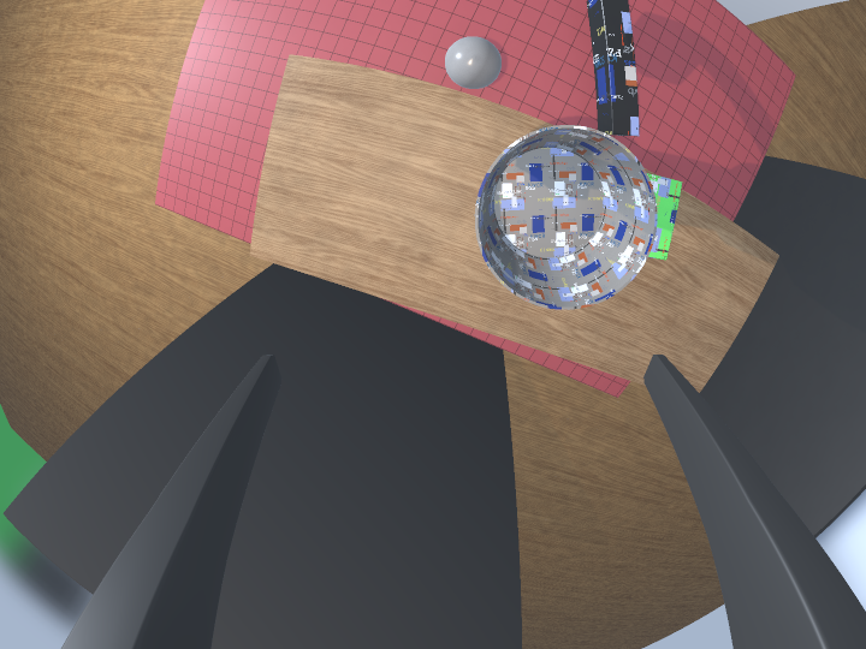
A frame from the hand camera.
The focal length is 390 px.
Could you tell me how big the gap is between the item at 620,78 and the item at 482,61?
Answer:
4.1 inches
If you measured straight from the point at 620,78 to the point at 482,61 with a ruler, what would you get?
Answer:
5.3 inches
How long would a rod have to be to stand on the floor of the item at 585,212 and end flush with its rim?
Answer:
3.8 inches
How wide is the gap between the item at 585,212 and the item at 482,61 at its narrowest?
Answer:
2.8 inches
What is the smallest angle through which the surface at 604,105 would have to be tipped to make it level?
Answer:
90 degrees
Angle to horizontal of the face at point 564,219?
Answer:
0 degrees
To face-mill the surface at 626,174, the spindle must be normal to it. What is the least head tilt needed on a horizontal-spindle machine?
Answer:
11 degrees
